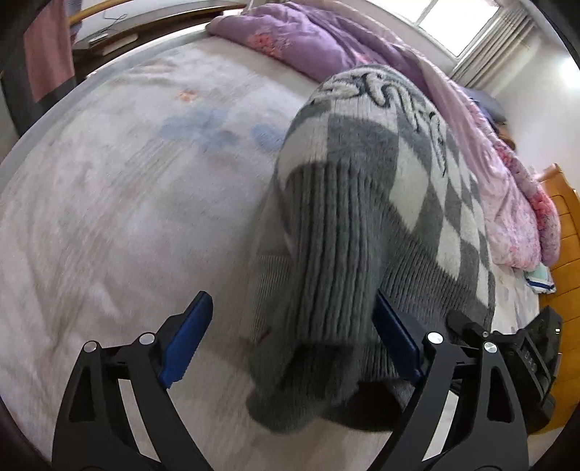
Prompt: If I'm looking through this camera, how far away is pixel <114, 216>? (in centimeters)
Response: 17.9

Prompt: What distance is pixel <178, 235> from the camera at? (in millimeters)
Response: 203

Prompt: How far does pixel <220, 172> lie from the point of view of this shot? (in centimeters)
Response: 24.6

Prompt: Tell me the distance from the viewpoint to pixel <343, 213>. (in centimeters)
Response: 9.1

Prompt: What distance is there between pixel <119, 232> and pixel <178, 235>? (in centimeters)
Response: 6.8

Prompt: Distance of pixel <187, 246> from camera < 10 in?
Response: Yep.

